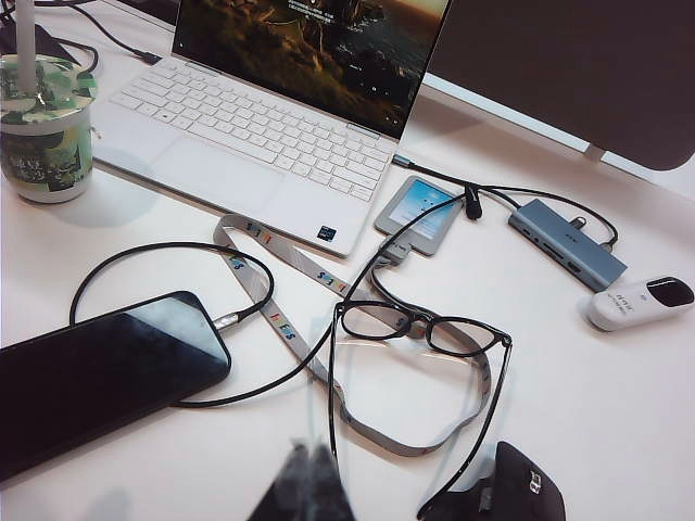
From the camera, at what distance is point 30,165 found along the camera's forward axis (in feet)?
1.228

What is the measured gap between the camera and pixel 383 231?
48.5 centimetres

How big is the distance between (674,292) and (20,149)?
590 millimetres

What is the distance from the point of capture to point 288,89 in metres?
0.592

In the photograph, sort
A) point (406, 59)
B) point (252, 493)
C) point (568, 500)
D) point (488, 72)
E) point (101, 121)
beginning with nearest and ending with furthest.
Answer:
point (252, 493) → point (568, 500) → point (101, 121) → point (406, 59) → point (488, 72)

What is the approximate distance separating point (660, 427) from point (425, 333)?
209mm

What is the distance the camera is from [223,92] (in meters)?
0.569

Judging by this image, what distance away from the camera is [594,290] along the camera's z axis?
501mm

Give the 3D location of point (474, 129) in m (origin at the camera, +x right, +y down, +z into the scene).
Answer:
(0.162, -0.174, 0.667)

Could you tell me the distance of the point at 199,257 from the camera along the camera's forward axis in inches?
16.27

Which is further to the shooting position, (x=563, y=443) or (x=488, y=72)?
(x=488, y=72)

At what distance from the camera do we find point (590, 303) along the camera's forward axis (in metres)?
0.469

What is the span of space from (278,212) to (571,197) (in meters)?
0.372

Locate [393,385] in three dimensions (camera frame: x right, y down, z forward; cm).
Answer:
(3.0, 9.7, 37.5)

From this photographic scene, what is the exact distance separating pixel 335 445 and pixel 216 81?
17.41 inches

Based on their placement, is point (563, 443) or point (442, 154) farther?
point (442, 154)

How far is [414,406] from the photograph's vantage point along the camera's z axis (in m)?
0.368
